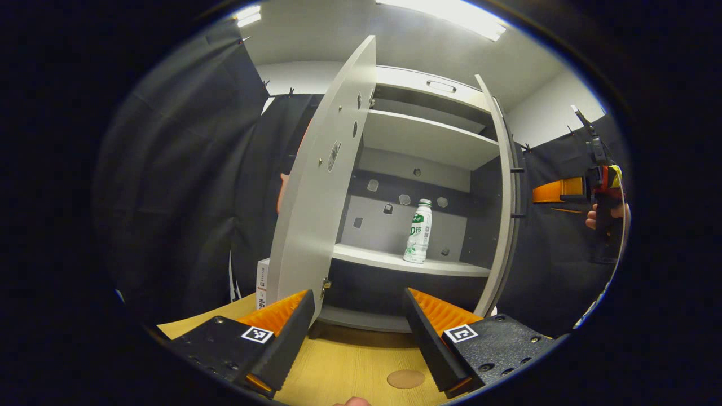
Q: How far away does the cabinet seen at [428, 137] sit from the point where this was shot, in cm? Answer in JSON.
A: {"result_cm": 53.7}
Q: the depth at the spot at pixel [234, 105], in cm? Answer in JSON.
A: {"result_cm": 58.8}
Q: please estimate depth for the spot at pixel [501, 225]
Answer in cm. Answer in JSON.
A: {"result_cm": 33.0}
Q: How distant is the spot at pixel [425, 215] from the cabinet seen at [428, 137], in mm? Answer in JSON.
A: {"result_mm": 301}
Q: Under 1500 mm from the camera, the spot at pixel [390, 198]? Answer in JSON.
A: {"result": true}
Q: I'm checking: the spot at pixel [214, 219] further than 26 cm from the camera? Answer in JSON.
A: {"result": true}
